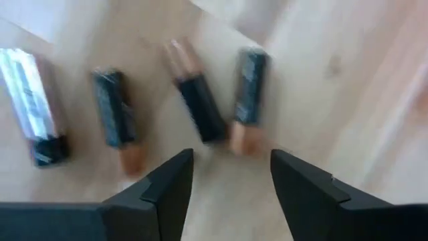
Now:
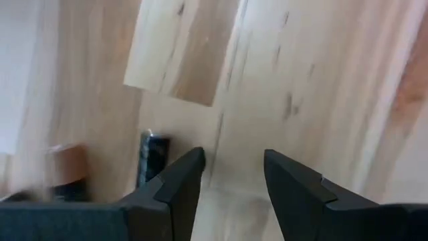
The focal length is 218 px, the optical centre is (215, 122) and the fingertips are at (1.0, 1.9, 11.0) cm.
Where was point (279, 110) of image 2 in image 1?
[325, 67]
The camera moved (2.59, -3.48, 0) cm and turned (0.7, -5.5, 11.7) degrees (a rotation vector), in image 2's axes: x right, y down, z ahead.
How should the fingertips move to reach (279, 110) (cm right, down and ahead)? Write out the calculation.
Match in image 1: (325, 67)
Lens distortion: small
Corrected for the turn = (325, 67) rotated by (-0.7, 5.5, -11.7) degrees = (338, 43)
Disparity in y = 43 − 110 = -67 px
Pixels from centre = 43 − 122 = -79 px
Depth = (focal length × move down − pixels from centre × move ahead) ÷ disparity = (218 × (-3.48) − (-79) × 0) ÷ (-67) = (-758.64 − 0) ÷ (-67) = -758.64 ÷ (-67) = 11.3 cm
Right of the camera = (x − centre x) × depth ÷ focal length = (279 − 215) × 11.3 ÷ 218 = 3.3 cm
Down from the camera = (y − centre y) × depth ÷ focal length = (110 − 122) × 11.3 ÷ 218 = -0.6 cm
Offset = (right, down, depth) − fingertips = (3.3, -0.6, 11.3) − (1.0, 1.9, 11.0) = (2.3, -2.5, 0.3) cm
Is that point where the fingertips would close? no
